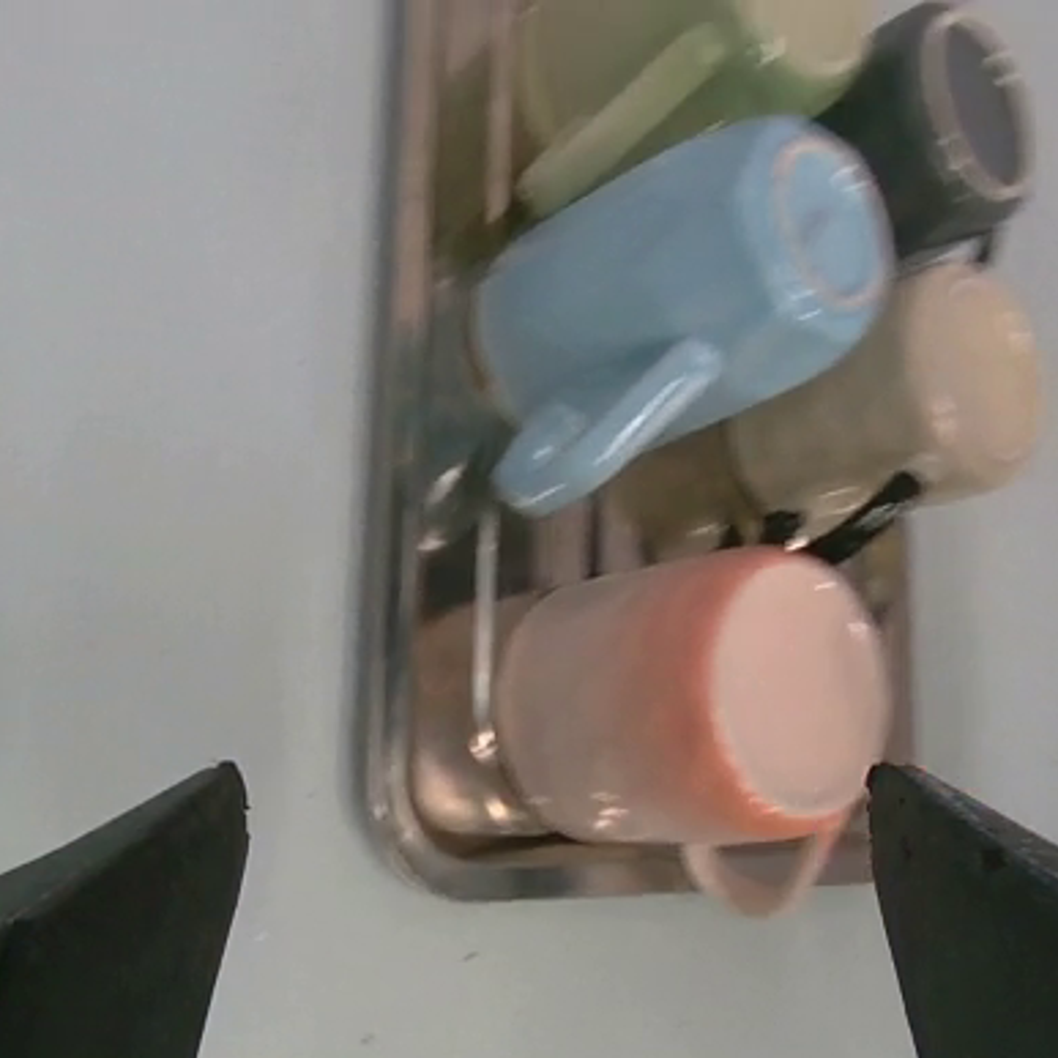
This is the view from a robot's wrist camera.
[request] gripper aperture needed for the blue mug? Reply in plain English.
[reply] About 7.3 cm across.
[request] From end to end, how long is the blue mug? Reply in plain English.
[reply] around 12.9 cm
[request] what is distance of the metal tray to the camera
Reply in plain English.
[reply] About 33.4 cm.
